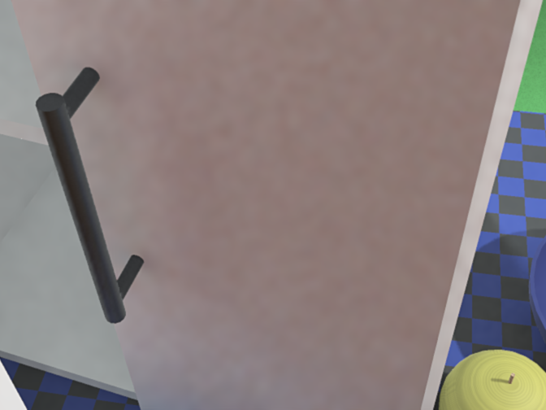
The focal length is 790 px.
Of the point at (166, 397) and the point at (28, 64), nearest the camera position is the point at (28, 64).
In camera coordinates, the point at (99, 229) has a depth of 36cm.
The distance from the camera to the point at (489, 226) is 71cm.
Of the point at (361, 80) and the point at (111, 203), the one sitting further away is the point at (111, 203).
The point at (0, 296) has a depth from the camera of 66cm.
